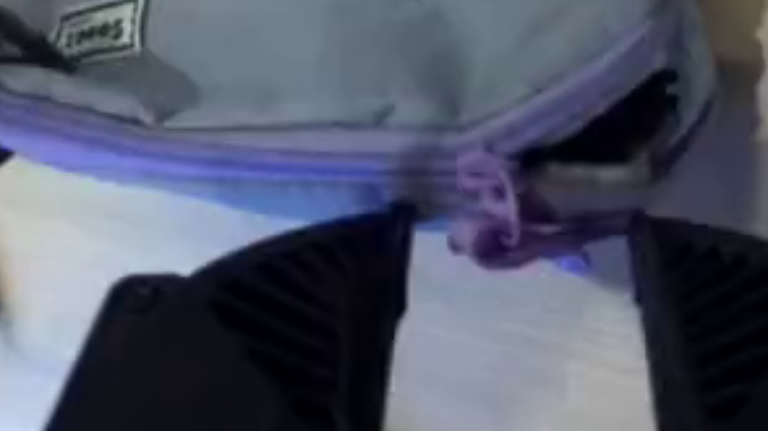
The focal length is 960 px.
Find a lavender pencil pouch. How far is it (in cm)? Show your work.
Position in the image: (442, 58)
Endpoints: (15, 148), (708, 50)
Size in pixels = sqrt((708 - 15)^2 + (148 - 50)^2) = 700 px
Physical size: about 16.9 cm
Distance = focal length * physical size / size in pixels = 960 * 16.9 / 700 = 23.2 cm
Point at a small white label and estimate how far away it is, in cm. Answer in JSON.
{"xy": [100, 27], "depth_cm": 26.6}
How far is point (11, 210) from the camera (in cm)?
36.8
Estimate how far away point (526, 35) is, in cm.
22.3
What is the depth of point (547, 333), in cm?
30.0
